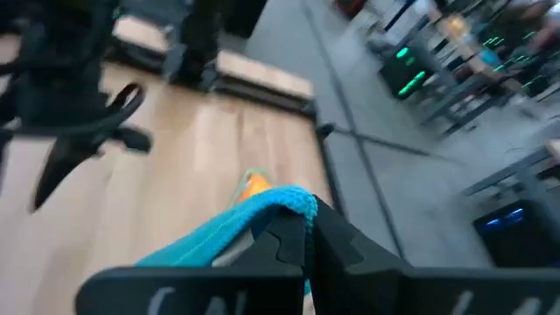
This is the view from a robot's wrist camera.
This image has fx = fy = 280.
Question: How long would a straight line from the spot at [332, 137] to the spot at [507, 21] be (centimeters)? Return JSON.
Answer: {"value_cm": 248}

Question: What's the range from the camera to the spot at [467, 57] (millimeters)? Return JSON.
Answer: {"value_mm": 2997}

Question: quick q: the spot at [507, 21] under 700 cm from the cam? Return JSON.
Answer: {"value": true}

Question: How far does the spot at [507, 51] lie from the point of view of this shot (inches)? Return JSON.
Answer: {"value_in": 121}

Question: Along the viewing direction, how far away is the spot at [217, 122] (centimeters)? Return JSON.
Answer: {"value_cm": 68}

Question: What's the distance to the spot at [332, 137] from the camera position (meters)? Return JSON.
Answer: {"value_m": 2.44}

